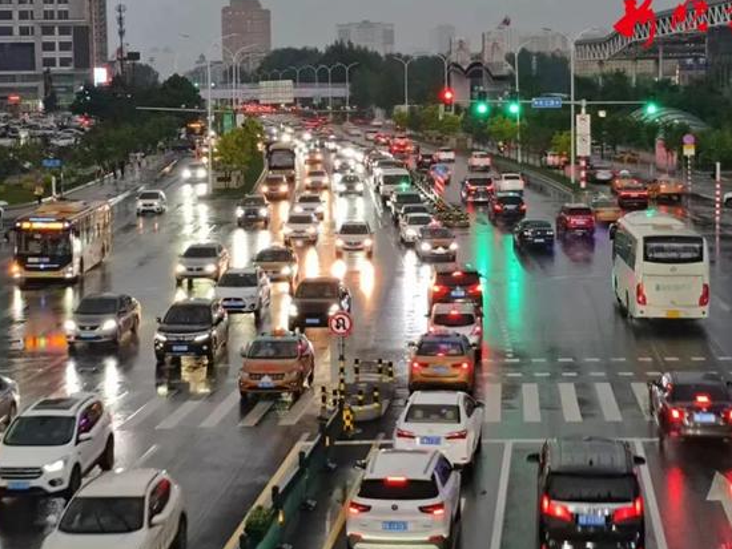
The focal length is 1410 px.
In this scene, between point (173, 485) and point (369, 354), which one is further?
point (369, 354)

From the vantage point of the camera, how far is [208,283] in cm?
5242

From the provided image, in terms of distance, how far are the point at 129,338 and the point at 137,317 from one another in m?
1.36

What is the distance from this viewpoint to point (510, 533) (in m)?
21.4

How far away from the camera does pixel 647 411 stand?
30.8m

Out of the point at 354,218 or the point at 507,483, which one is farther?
the point at 354,218

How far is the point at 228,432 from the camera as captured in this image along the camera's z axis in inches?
1158

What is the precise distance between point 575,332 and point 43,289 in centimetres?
2154

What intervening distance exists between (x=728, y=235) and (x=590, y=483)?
1936 inches

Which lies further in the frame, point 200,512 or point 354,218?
point 354,218

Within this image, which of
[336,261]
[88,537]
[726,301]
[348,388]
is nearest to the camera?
[88,537]

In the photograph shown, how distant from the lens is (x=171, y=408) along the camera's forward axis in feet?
105

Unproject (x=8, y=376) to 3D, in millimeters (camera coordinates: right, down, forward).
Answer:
(-9169, 2629, 36074)

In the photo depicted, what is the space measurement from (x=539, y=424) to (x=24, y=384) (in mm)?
13175

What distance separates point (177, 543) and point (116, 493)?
1525mm

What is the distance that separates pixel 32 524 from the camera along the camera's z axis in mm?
22522

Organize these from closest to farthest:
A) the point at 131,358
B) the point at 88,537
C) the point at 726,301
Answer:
the point at 88,537 < the point at 131,358 < the point at 726,301

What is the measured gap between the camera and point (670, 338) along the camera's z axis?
40113 mm

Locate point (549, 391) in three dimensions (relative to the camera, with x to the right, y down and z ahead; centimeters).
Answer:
(430, 275, 3323)

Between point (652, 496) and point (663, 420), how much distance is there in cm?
474

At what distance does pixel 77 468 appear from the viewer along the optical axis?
2436 cm

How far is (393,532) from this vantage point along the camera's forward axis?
19091mm

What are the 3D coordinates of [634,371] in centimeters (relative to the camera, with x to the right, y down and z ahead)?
(674, 244, 3558)
